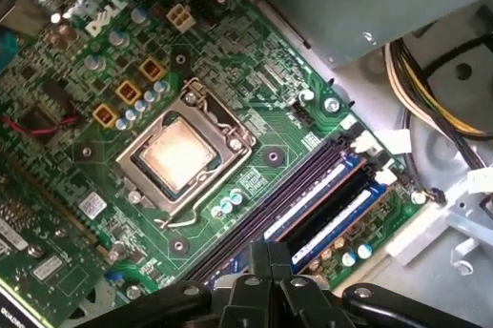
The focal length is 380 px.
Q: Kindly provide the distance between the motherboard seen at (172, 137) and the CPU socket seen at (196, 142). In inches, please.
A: The distance is about 0.5 inches.
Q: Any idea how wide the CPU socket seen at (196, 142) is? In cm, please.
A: Around 4.8 centimetres across.
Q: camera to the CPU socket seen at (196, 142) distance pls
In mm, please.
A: About 208 millimetres from the camera.
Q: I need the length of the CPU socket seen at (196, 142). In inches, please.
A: About 2.7 inches, I think.
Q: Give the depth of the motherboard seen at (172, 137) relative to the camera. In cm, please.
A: The depth is 20.8 centimetres.
